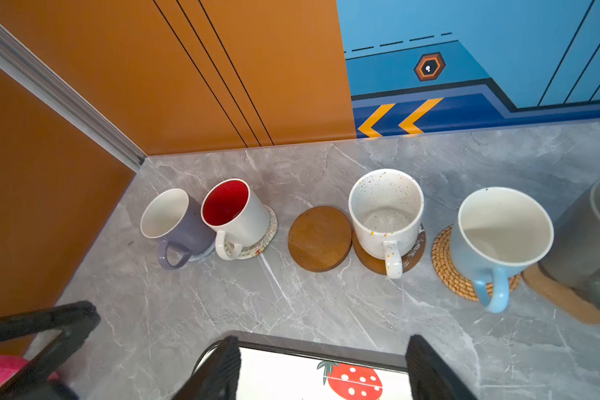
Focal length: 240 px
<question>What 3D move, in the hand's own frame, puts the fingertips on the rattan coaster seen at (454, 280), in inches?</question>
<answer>6.9 right; 5.5 down; 7.4 forward</answer>
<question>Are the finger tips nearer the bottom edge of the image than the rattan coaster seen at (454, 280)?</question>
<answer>Yes</answer>
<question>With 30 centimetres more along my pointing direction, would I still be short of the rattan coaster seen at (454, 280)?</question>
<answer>No</answer>
